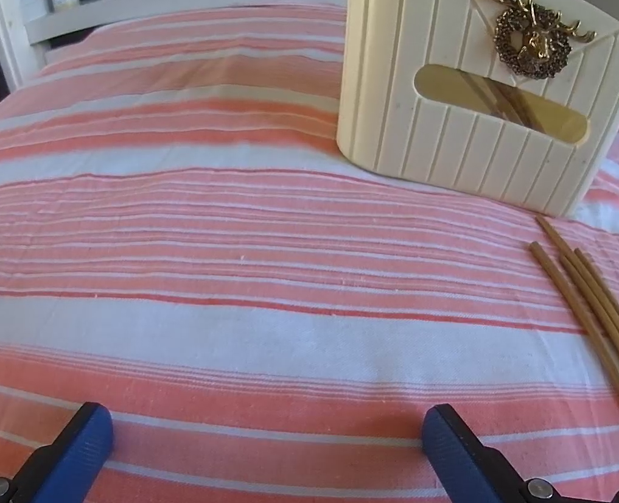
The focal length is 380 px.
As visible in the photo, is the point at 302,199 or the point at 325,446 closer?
the point at 325,446

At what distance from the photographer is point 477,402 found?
0.369ft

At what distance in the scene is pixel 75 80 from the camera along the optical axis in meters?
0.296

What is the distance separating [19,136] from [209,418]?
27.0cm

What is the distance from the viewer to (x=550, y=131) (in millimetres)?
157

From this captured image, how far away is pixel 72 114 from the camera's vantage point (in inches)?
9.38

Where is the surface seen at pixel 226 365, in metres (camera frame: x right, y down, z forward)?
(-0.027, 0.037, 0.116)

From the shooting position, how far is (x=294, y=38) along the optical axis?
0.377 m

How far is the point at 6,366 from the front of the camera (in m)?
0.103

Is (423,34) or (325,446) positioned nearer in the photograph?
(325,446)

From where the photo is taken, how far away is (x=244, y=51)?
0.331 m

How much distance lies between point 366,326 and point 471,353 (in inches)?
1.63

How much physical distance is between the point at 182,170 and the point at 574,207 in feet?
0.736

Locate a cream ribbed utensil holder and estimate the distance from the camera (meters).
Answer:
(479,101), 0.156 meters

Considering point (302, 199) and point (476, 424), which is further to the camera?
point (302, 199)

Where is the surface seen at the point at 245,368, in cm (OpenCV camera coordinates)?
(-2.0, 3.7, 11.6)

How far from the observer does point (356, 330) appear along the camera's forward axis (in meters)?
0.129

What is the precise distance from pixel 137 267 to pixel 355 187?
10.8 cm
